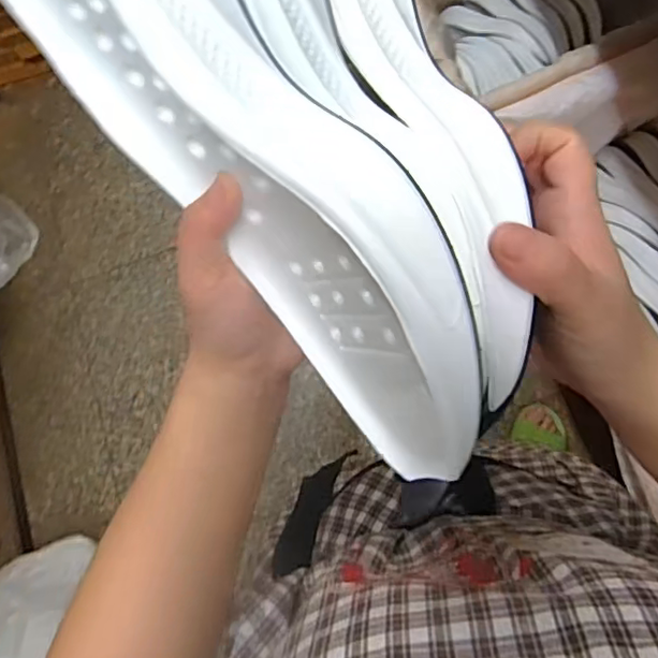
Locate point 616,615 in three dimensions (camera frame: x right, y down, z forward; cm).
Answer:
(10.4, 9.7, 24.1)

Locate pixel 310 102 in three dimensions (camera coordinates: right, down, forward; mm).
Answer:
(-6, -88, 228)

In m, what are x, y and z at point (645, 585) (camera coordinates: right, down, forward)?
(0.123, 0.093, 0.255)

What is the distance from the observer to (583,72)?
910mm

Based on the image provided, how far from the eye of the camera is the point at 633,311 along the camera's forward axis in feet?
0.837

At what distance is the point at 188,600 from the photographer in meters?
0.345

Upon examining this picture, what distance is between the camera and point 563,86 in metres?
0.918

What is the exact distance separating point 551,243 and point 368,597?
16.4cm

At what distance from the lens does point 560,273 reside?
22.5 cm

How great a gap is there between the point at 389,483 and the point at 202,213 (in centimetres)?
29.8

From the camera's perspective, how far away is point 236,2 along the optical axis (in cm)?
22.3

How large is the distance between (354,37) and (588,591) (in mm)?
248

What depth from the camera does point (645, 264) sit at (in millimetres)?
1149

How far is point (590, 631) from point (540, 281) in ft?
0.399

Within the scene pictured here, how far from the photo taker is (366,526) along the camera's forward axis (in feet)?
1.617

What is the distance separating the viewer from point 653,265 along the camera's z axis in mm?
1141
